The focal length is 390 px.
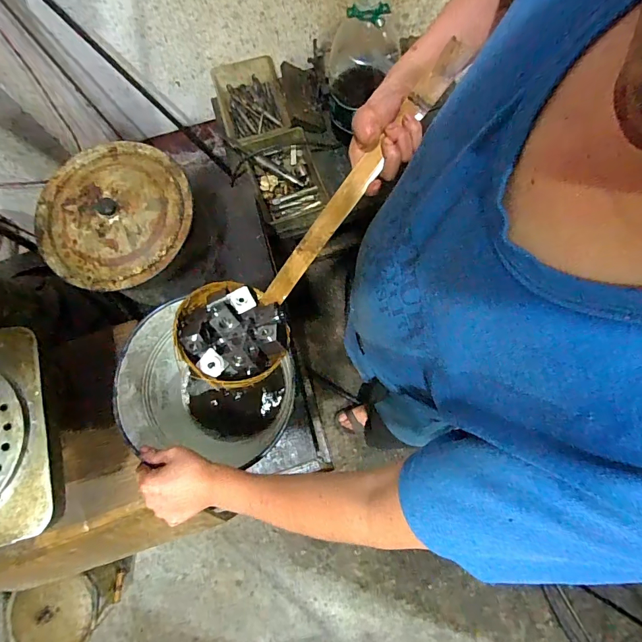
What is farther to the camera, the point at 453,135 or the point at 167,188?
the point at 167,188

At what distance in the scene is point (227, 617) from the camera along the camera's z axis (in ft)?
4.173

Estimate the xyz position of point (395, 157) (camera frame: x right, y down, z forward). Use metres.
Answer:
(0.083, -0.182, 0.429)

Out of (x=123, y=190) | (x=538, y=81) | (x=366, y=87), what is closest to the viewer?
(x=538, y=81)

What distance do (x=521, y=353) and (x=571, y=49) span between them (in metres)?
0.160

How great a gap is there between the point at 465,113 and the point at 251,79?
3.531 feet

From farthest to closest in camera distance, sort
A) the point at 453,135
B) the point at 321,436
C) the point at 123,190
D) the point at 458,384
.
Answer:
1. the point at 321,436
2. the point at 123,190
3. the point at 458,384
4. the point at 453,135

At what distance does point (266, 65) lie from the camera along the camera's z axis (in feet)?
3.652

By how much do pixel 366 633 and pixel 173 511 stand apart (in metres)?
1.173

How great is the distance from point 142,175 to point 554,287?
642 mm

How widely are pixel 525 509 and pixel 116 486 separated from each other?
0.645m

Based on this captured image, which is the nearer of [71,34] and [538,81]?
[538,81]

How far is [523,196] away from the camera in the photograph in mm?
214

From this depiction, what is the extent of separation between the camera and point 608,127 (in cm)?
17.5

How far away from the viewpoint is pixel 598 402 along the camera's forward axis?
19.7cm

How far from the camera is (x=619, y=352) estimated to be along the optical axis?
0.187 meters

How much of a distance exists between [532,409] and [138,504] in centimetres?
64.2

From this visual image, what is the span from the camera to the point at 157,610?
4.238 feet

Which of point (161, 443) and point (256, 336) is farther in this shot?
point (161, 443)

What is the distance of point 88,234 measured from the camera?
618mm

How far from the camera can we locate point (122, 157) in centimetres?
65.3

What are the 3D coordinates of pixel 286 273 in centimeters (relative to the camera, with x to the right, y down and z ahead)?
(-4.5, -6.2, 49.7)

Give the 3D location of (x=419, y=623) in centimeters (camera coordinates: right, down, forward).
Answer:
(32.2, 98.7, 125.8)
